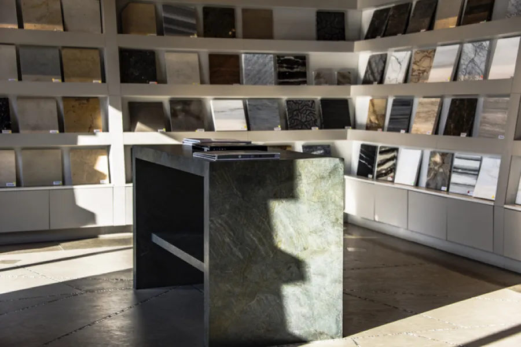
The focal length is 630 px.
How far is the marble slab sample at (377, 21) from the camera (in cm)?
711.7
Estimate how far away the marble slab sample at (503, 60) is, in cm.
549.2
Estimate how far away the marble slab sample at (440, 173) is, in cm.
617.2
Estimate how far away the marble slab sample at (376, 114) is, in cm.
709.8
